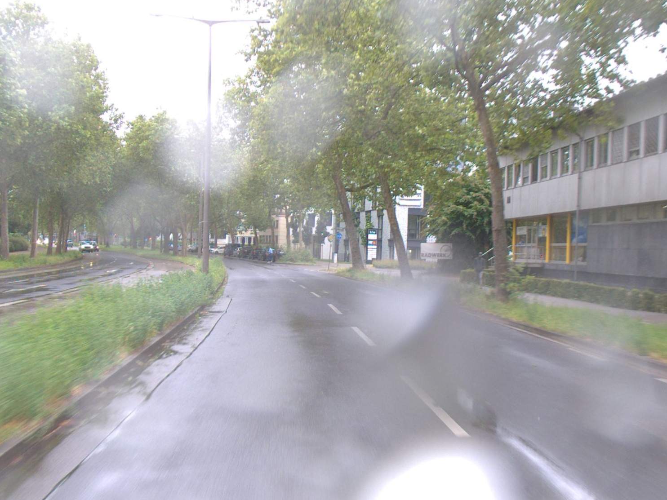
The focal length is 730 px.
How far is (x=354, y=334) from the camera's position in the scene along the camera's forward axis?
543 inches

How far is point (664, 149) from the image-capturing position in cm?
2980

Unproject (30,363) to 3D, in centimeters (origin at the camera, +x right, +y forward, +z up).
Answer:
(-250, 601, -89)

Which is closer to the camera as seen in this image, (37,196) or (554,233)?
(554,233)

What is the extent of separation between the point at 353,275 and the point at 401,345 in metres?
29.9

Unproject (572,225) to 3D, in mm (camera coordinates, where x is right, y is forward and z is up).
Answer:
(13366, 40413, 1325)

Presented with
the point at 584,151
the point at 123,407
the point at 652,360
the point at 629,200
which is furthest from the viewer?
the point at 584,151

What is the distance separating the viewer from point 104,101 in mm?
50499

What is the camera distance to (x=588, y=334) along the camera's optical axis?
1311 cm

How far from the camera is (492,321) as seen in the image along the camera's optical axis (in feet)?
56.3

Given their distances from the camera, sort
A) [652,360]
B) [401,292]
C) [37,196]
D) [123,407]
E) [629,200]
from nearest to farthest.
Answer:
[123,407], [652,360], [401,292], [629,200], [37,196]

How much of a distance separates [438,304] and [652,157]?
14183 millimetres

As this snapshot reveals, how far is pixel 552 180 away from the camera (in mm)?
41512

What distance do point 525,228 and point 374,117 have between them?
57.4ft

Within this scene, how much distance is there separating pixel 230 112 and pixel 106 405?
40361 millimetres

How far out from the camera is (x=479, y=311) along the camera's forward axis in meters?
19.0

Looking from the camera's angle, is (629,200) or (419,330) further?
(629,200)

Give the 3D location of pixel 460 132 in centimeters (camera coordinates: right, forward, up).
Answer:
(556, 3167, 489)

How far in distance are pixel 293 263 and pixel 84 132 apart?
3250 centimetres

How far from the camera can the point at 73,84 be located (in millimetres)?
47541

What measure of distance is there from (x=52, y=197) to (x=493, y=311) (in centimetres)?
5772

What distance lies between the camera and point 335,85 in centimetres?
2893

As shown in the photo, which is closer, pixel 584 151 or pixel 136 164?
pixel 584 151
